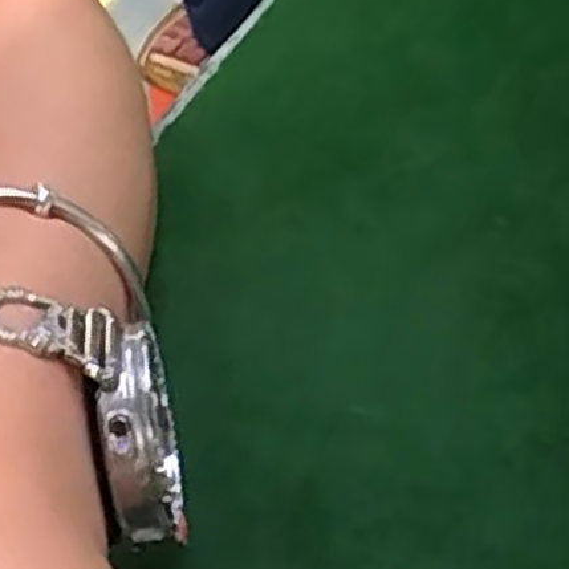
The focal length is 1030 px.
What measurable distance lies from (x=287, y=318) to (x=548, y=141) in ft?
0.38

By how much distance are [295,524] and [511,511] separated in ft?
0.17

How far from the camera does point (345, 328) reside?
0.28 meters

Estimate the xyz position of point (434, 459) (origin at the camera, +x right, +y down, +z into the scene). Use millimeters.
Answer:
(37, 43, 249)

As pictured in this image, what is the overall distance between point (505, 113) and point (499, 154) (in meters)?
0.03

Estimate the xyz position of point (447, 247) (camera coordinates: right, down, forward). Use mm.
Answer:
(49, -11, 307)

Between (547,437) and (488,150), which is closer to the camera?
(547,437)

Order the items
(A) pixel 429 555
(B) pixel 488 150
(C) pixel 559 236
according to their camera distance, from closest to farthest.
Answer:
(A) pixel 429 555
(C) pixel 559 236
(B) pixel 488 150

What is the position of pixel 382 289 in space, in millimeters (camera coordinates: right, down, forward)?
(28, 2, 295)

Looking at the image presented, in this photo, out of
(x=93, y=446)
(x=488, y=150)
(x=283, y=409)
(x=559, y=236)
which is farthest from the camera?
(x=488, y=150)

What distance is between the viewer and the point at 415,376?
0.881 ft

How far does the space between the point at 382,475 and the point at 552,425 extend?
0.04 meters

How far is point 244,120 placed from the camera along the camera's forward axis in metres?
0.37

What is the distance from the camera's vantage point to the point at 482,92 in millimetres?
365

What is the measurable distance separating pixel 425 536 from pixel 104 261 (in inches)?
3.78

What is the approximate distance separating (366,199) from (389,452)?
0.329 ft

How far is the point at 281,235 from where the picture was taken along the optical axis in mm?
317

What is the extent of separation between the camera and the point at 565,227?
0.30m

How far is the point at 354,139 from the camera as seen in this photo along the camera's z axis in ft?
1.16

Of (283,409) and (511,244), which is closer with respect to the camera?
(283,409)

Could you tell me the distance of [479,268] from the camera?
0.30 m

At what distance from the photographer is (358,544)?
0.23 metres

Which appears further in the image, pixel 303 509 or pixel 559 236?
pixel 559 236
